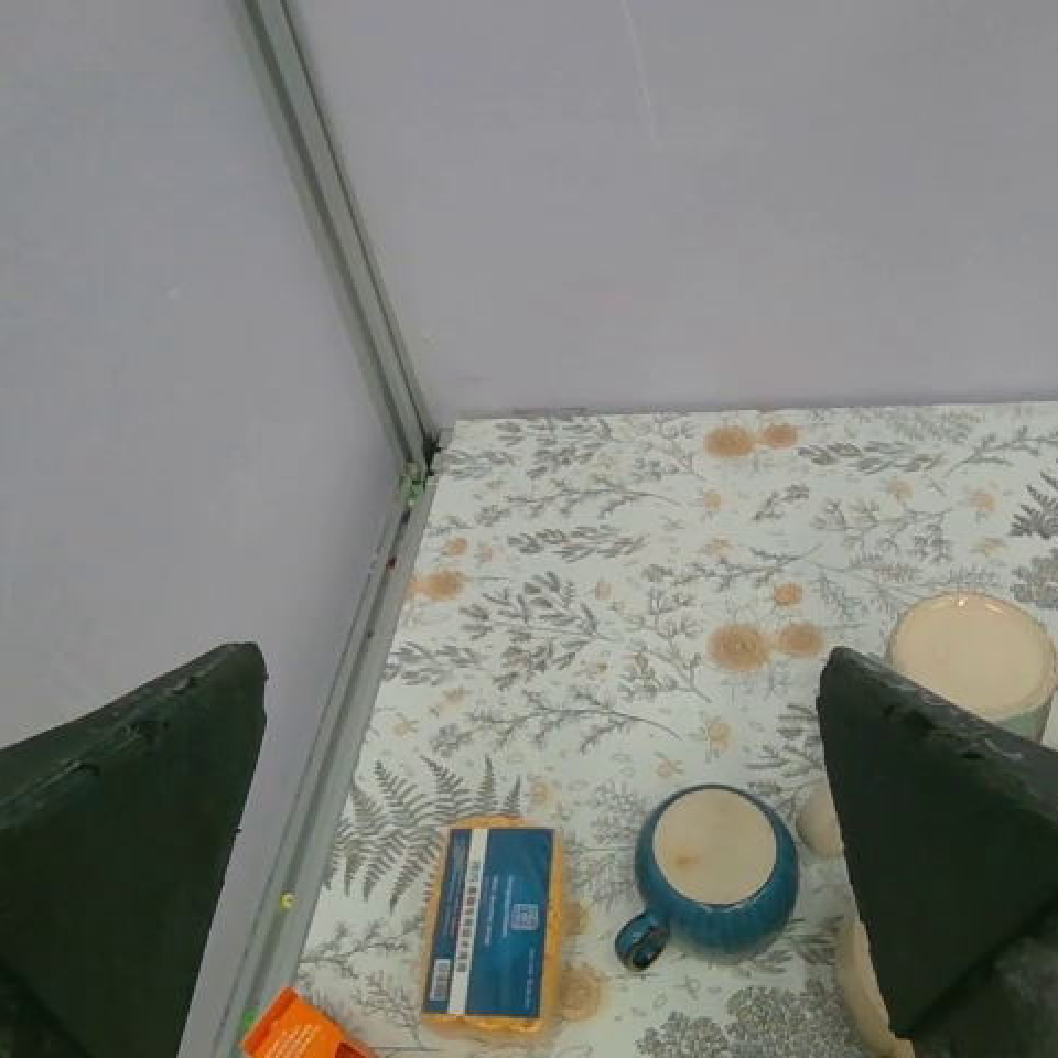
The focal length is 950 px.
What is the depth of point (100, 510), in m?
0.455
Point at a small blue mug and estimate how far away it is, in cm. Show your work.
Pixel: (717, 849)
Edges: (698, 954), (734, 788)
Apparent span = sqrt((734 - 698)^2 + (954 - 788)^2) = 170 px
Actual span ≈ 8.3 cm
Distance from the camera = focal length * actual span / apparent span = 950 * 8.3 / 170 = 46.4 cm
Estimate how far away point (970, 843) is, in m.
0.094
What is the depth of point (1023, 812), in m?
0.084
